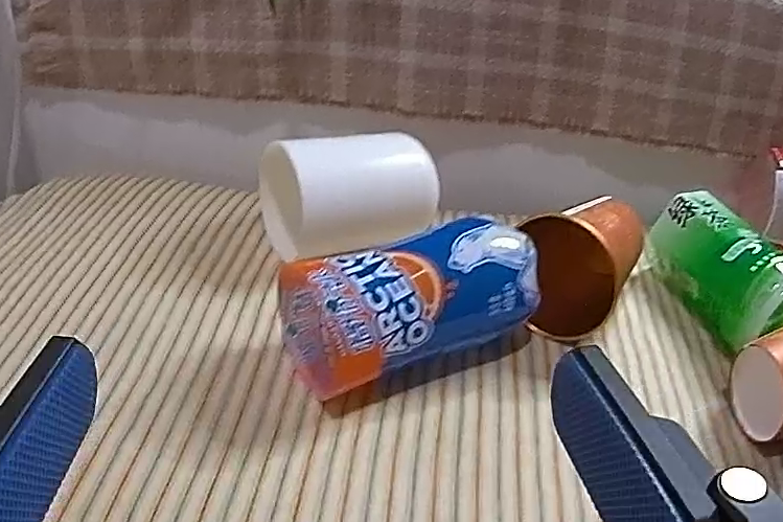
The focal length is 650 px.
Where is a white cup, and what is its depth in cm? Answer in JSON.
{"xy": [358, 191], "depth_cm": 36.5}
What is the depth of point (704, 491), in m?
0.069
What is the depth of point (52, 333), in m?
0.321
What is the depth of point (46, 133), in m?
0.491
